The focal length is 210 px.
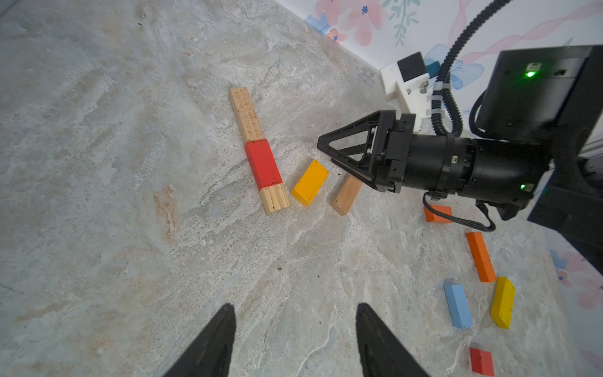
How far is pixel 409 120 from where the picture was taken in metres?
0.207

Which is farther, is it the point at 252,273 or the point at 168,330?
the point at 252,273

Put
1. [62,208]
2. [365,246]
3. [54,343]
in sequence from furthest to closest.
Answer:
[365,246] → [62,208] → [54,343]

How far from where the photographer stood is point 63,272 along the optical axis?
173mm

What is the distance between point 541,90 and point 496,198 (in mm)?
88

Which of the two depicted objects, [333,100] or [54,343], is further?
[333,100]

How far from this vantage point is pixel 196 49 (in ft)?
0.944

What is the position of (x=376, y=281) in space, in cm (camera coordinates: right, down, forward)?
(11.3, 11.9, 30.1)

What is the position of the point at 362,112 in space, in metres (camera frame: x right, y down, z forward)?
(0.126, -0.143, 0.403)

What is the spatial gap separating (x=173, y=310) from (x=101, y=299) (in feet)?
0.186

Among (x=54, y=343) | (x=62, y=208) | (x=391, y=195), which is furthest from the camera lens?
(x=391, y=195)

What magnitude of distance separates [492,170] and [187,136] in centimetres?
31.4

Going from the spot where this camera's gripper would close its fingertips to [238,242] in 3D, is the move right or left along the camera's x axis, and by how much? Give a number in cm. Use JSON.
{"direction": "left", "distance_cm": 6.6}

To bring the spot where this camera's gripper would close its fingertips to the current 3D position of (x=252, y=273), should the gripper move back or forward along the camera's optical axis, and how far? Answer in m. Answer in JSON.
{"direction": "forward", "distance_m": 0.139}

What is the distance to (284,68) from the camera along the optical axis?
0.348 m

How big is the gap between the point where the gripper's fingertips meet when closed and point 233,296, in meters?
0.150

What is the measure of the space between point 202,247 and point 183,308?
0.054 meters

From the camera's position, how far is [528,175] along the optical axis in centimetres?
18.2

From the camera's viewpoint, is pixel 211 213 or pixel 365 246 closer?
pixel 211 213

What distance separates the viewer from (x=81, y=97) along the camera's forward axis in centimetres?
21.5

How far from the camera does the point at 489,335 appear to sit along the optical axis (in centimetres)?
37.0

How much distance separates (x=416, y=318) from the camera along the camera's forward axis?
313 millimetres

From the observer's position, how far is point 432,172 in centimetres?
21.3

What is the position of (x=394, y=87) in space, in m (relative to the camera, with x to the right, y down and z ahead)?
(0.115, -0.115, 0.248)

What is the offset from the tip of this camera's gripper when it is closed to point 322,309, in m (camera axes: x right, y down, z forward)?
(0.031, 0.083, 0.161)

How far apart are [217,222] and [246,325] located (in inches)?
4.12

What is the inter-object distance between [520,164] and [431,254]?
0.740 ft
